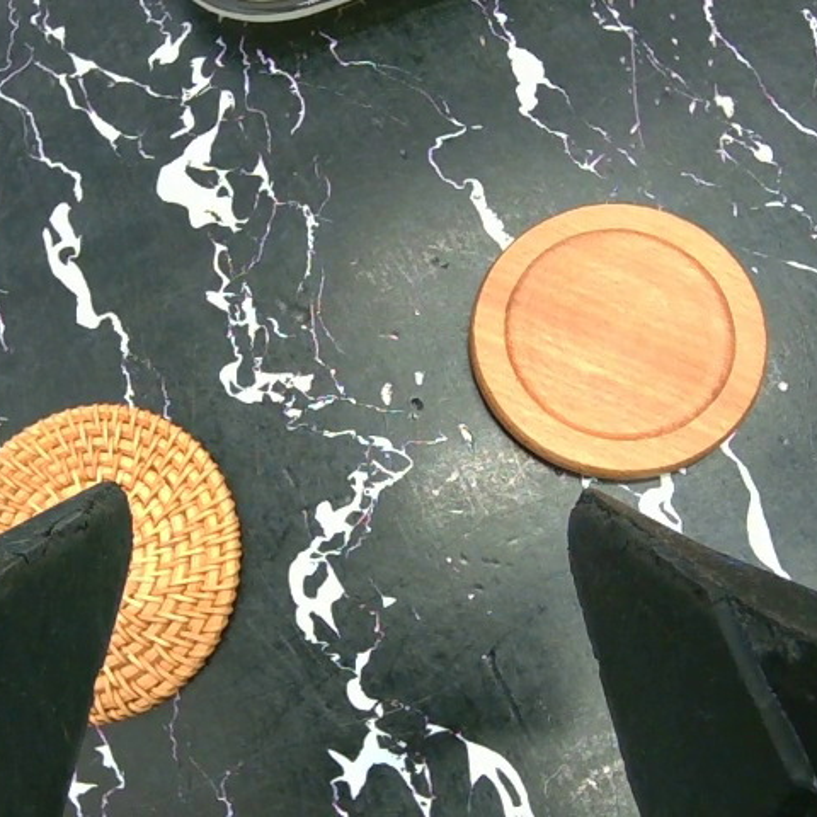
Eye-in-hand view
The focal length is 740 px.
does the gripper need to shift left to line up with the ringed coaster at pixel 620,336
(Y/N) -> N
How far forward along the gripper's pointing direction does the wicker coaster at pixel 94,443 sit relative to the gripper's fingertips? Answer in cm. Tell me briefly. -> That'd be 6.3 cm.
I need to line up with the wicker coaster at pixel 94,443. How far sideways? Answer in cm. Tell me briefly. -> Best guess: 8.4 cm to the left.
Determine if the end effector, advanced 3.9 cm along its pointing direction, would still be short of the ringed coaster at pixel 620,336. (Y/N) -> Y
